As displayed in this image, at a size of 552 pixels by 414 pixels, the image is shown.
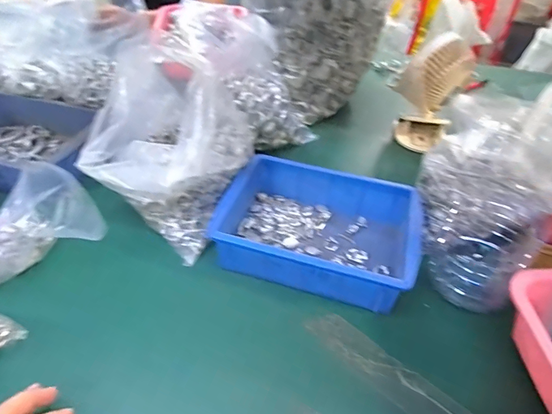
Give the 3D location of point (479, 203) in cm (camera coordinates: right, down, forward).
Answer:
(26.3, -0.4, 49.7)

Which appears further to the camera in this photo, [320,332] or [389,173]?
[389,173]

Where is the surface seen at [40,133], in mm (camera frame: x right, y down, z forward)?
(-413, -129, 673)

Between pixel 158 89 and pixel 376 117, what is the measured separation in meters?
0.477

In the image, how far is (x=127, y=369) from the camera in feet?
1.431

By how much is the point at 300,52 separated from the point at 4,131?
1.805ft

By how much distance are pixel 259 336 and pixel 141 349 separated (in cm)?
13.8

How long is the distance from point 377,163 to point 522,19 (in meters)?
2.322

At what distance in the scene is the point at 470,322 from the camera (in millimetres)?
452

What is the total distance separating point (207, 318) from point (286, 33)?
52.1cm

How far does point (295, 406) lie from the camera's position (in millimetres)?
428

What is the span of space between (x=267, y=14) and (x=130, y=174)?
439 mm

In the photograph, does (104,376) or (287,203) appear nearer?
(104,376)

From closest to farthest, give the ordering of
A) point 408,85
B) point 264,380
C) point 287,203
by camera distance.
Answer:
point 264,380 < point 287,203 < point 408,85

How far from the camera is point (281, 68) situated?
0.741 meters

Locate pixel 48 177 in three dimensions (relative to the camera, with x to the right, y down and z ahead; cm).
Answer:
(-27.9, -3.6, 47.0)

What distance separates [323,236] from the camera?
1.767 feet

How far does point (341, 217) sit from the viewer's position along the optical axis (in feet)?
1.837

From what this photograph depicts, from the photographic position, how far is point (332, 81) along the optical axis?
2.477 ft

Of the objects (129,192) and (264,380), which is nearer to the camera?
(264,380)

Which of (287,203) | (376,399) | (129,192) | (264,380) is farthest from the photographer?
(287,203)

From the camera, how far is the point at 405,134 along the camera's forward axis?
2.445 ft

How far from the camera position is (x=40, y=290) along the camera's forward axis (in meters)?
0.464
